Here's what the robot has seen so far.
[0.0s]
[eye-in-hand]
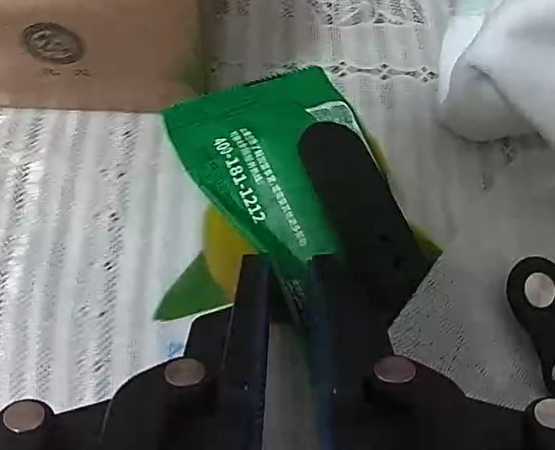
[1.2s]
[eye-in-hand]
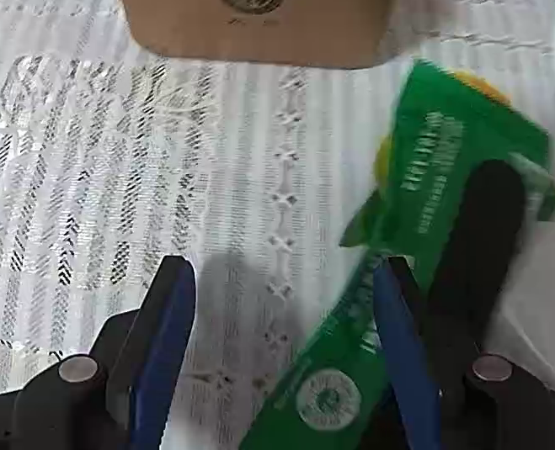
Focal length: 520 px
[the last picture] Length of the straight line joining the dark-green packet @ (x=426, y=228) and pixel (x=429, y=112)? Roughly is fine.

The dark-green packet @ (x=426, y=228) and pixel (x=429, y=112) sit about 3 centimetres from each other.

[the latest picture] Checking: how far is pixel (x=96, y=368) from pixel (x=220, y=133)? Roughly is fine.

Pixel (x=96, y=368) and pixel (x=220, y=133) are 9 centimetres apart.

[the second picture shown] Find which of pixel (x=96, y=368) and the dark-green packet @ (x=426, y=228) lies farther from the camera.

In terms of distance to the camera, between pixel (x=96, y=368) and the dark-green packet @ (x=426, y=228) the larger belongs to the dark-green packet @ (x=426, y=228).

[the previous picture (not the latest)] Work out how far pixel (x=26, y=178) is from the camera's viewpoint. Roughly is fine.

The camera is separated from pixel (x=26, y=178) by 14 centimetres.

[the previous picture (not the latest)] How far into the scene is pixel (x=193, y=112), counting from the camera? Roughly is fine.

Pixel (x=193, y=112) sits 14 centimetres from the camera.

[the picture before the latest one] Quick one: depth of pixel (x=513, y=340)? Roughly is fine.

Judging by eye, pixel (x=513, y=340) is 13 centimetres from the camera.

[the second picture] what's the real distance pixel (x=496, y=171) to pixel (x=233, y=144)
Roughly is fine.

The straight-line distance between pixel (x=496, y=171) and pixel (x=233, y=144) is 8 centimetres.

